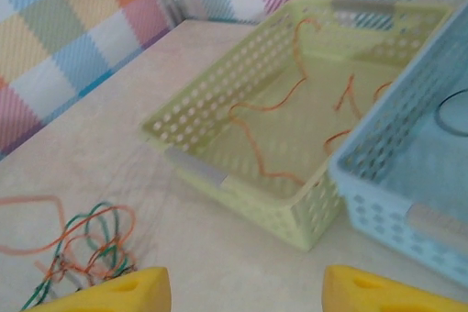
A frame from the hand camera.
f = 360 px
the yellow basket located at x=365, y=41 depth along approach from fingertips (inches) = 15.6
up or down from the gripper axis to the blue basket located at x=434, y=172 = down
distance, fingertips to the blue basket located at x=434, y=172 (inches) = 11.3
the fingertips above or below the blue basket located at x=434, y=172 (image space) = below
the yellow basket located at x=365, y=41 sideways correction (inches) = right by 6.1
